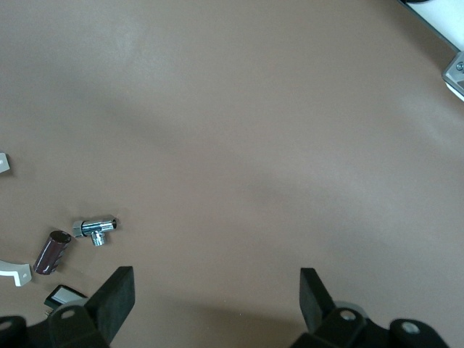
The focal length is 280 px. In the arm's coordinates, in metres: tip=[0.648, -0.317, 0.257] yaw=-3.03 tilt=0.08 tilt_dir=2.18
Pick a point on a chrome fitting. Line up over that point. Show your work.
Chrome fitting: at (96, 229)
Going straight down, the gripper lands at: (220, 190)
Gap right in the image ≈ -0.183 m
Gap up in the image ≈ -0.050 m
Image right, in the arm's axes = (cos(yaw), sin(yaw)) = (cos(-3.03), sin(-3.03)) = (-0.994, -0.111)
Image up, in the arm's axes = (-sin(yaw), cos(yaw)) = (0.111, -0.994)
Move = gap right * image right + gap up * image up = -0.183 * (-0.994, -0.111) + (-0.050) * (0.111, -0.994) = (0.176, 0.070) m
Target = tip + move = (0.648, -0.317) + (0.176, 0.070) = (0.824, -0.247) m
Distance to move = sqrt(0.176^2 + 0.070^2) = 0.189 m
Lined up already (within 0.02 m)? 0.189 >= 0.02, so no
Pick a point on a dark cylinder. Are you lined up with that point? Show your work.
Dark cylinder: at (52, 252)
Going straight down, the gripper lands at: (220, 190)
Gap right in the image ≈ -0.250 m
Gap up in the image ≈ -0.083 m
Image right, in the arm's axes = (cos(yaw), sin(yaw)) = (cos(-3.03), sin(-3.03)) = (-0.994, -0.111)
Image up, in the arm's axes = (-sin(yaw), cos(yaw)) = (0.111, -0.994)
Move = gap right * image right + gap up * image up = -0.250 * (-0.994, -0.111) + (-0.083) * (0.111, -0.994) = (0.239, 0.110) m
Target = tip + move = (0.648, -0.317) + (0.239, 0.110) = (0.887, -0.207) m
Distance to move = sqrt(0.239^2 + 0.110^2) = 0.263 m
Lined up (within 0.02 m)? 0.263 >= 0.02, so no
